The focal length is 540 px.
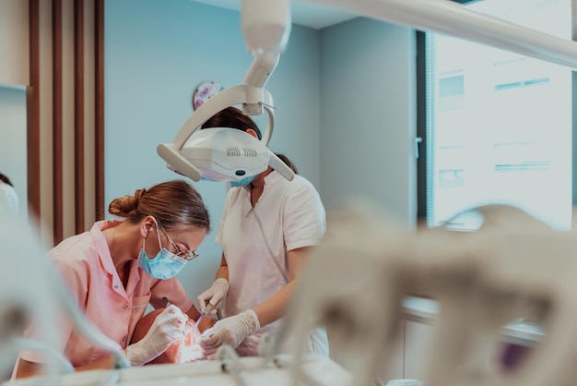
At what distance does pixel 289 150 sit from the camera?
418 cm

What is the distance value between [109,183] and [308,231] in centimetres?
188

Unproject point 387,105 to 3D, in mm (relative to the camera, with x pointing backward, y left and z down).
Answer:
(-3805, -703, -618)

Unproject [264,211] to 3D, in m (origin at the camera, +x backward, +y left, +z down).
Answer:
(-1.92, 0.09, 0.06)

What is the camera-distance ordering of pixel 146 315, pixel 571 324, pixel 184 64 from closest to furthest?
1. pixel 571 324
2. pixel 146 315
3. pixel 184 64

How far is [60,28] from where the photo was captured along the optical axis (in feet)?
9.78

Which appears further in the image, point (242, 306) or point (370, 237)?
point (242, 306)

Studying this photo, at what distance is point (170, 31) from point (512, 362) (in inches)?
141

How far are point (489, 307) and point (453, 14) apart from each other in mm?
333

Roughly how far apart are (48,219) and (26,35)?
40.0 inches

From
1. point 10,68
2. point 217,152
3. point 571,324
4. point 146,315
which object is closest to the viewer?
point 571,324

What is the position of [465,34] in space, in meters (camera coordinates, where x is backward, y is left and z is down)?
(-0.51, -0.17, -0.15)

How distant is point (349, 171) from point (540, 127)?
1426 millimetres

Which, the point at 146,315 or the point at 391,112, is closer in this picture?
the point at 146,315

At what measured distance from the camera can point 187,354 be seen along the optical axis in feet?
5.47

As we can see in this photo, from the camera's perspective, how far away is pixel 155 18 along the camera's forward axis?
136 inches

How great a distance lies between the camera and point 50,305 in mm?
249

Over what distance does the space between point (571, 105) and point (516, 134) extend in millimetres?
338

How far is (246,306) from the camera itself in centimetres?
195

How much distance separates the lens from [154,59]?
345cm

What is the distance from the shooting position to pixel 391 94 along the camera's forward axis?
3777mm

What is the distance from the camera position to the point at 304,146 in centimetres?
429

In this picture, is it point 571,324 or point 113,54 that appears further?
point 113,54
